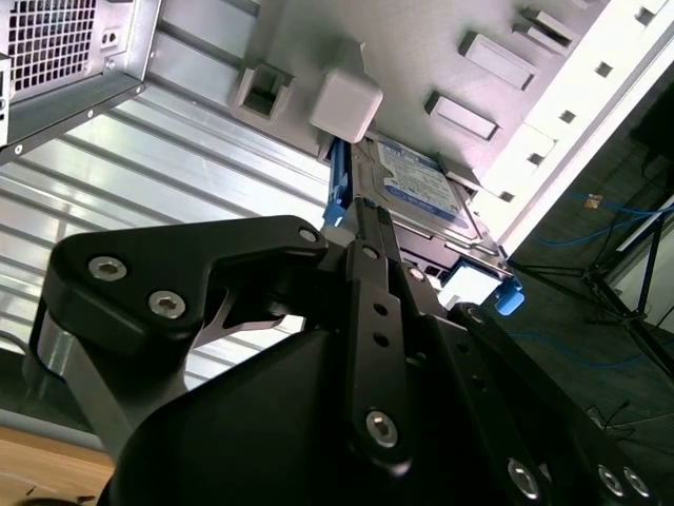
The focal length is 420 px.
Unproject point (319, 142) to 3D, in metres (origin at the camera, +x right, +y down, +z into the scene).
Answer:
(-0.014, -0.089, 0.345)

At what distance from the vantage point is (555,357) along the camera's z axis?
159.4 centimetres

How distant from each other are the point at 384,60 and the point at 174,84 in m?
0.165

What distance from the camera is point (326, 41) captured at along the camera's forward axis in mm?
304

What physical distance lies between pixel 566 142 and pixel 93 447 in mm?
982

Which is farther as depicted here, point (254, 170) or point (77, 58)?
point (254, 170)

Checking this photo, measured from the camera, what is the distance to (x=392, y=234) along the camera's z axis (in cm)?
14.9

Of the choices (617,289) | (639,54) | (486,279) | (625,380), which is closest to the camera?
(486,279)

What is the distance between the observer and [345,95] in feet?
0.623

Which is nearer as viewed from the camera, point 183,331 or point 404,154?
point 183,331

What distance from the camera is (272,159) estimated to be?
360 millimetres

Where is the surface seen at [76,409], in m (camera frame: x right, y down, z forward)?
(-0.051, 0.031, 0.081)

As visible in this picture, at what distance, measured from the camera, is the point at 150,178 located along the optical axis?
0.370 meters

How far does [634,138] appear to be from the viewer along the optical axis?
45.14 inches

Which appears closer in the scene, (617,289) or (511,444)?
(511,444)

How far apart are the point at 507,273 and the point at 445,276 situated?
0.034 m

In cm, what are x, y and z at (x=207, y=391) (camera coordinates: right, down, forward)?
(-2.0, 2.2, 6.6)

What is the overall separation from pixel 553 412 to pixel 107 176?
0.388m

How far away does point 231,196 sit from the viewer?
378mm

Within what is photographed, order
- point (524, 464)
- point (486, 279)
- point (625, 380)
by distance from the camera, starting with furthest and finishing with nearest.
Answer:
point (625, 380) → point (486, 279) → point (524, 464)

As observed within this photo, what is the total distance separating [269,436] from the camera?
0.063 metres

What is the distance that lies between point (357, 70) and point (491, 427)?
0.169 meters

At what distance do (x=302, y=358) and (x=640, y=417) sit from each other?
2.273 meters
